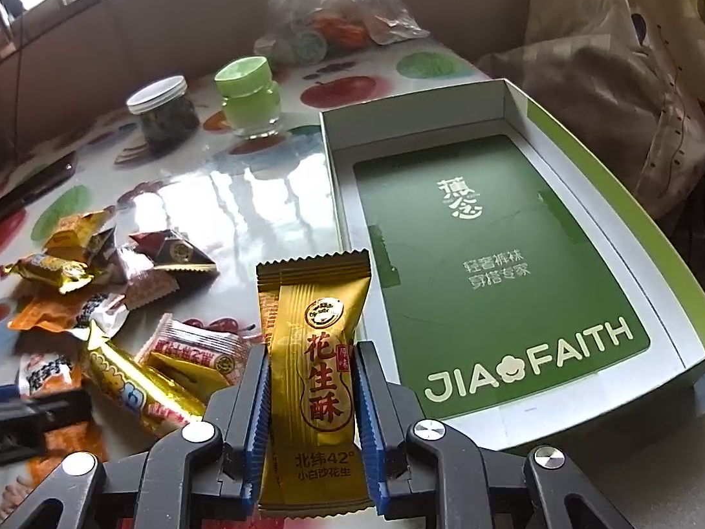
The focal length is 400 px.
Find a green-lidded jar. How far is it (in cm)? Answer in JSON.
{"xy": [249, 92], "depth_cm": 33.6}
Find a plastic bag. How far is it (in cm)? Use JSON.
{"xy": [332, 5], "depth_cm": 42.4}
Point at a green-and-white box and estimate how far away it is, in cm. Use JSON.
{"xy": [530, 300], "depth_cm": 16.4}
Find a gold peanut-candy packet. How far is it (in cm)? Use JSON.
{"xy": [310, 300], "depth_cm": 11.9}
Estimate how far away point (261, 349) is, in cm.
11.0
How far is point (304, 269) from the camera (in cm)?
12.8
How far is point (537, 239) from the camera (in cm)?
18.7
